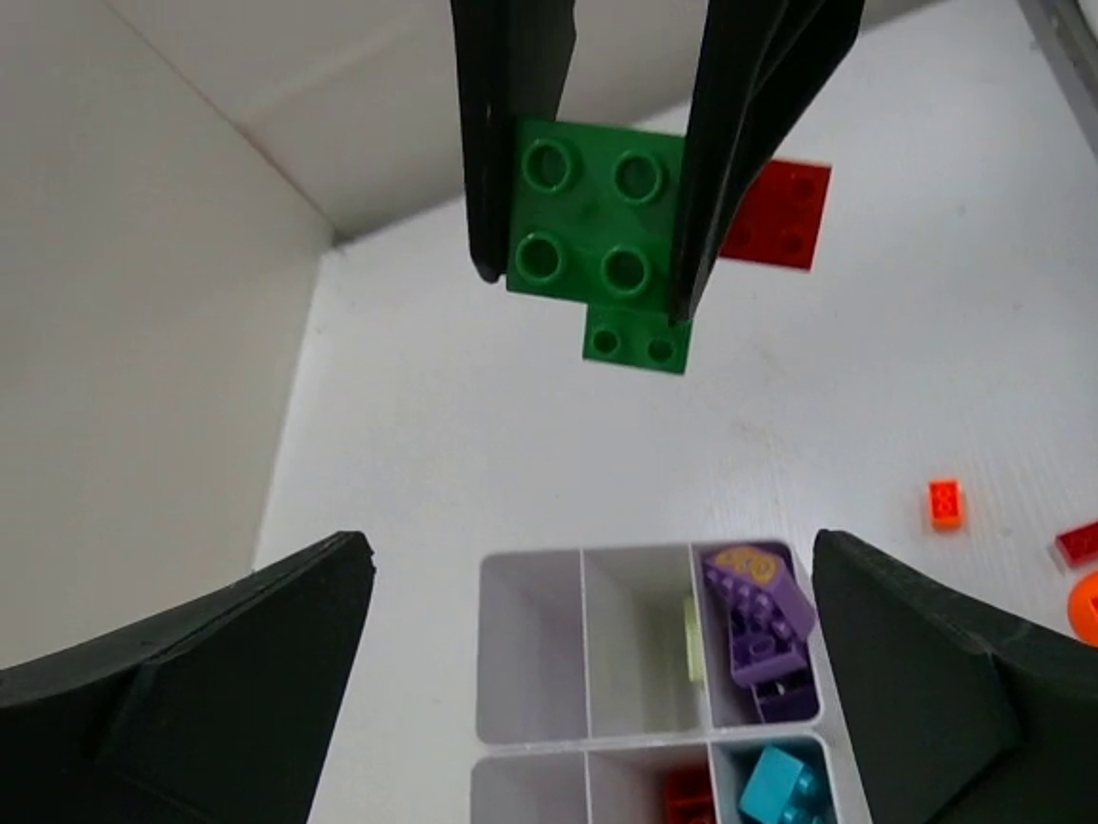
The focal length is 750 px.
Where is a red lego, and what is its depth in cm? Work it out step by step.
Position in the image: (775, 227)
Opposite edges: (765, 264), (785, 163)
Size in pixels = √((785 - 765)² + (264 - 163)²) = 103 px
Real size ≈ 3.0 cm
Depth = focal length × real size / size in pixels = 750 × 3.0 / 103 = 21.8 cm
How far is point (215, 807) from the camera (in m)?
0.095
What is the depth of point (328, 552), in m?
0.132
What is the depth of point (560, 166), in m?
0.134
